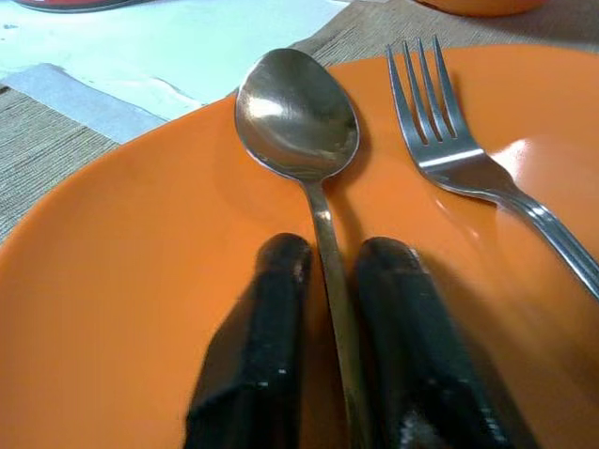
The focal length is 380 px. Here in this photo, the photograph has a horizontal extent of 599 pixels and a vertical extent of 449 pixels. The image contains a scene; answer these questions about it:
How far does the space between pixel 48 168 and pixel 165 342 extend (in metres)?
0.084

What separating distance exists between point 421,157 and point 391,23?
0.365 ft

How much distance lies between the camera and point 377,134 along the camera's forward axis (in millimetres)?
131

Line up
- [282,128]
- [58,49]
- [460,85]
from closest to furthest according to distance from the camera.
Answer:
[282,128] → [460,85] → [58,49]

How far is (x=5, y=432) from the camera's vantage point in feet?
0.248

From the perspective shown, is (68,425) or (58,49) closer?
(68,425)

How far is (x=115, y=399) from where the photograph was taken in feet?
0.271

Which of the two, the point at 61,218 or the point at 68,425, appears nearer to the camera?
the point at 68,425

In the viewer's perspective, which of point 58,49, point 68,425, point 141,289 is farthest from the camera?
point 58,49

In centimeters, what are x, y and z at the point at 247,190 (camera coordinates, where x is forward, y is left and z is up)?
(11.9, 1.6, 1.1)

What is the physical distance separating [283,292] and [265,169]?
58 mm

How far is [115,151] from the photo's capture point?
4.73 inches

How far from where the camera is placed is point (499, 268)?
103 mm

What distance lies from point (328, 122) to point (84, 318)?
0.089 metres

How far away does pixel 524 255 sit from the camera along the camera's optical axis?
0.103m

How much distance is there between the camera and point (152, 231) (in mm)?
109

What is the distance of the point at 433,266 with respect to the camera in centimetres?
10.4

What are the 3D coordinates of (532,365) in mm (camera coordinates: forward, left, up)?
(87, -54, -33)

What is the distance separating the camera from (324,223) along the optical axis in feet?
0.353

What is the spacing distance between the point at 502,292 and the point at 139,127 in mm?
140

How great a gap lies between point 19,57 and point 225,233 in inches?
6.43

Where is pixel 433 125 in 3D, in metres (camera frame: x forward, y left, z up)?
(0.131, -0.046, 0.034)

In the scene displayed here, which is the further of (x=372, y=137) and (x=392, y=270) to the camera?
(x=372, y=137)
